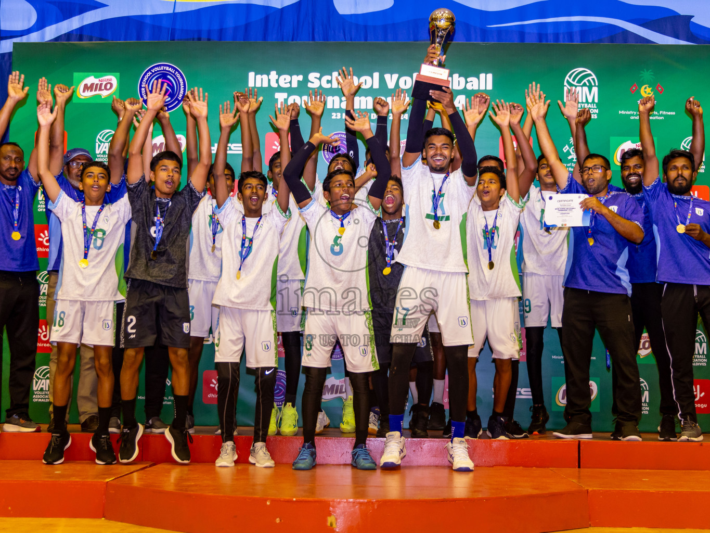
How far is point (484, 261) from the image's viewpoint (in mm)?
4401

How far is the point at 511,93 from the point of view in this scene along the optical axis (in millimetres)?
5438

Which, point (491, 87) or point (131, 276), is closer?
point (131, 276)

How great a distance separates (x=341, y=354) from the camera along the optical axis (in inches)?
205

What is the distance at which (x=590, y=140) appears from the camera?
5.41m

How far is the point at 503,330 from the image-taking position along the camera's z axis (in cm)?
425

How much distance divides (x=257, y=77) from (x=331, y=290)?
8.80ft

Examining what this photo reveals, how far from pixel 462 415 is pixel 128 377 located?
2.30 meters

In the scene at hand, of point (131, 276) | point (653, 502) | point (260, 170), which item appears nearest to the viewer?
point (653, 502)

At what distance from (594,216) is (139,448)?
384 centimetres

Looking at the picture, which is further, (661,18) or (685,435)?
(661,18)

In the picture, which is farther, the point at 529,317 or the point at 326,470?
the point at 529,317

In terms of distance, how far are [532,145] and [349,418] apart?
3.05 m

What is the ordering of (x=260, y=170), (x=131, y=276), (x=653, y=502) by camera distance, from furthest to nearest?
(x=260, y=170), (x=131, y=276), (x=653, y=502)

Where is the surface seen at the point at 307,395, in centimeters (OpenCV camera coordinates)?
(-31, 85, 380)

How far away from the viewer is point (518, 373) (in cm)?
527

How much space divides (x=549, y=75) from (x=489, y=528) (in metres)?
4.11

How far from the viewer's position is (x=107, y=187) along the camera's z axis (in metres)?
4.23

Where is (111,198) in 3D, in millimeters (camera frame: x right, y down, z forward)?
(-1867, -521, 4439)

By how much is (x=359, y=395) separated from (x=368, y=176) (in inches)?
73.2

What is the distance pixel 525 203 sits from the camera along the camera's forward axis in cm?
461

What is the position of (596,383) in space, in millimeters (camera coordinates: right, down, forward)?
(2211, 1067, 5266)

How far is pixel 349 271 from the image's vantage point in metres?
3.81
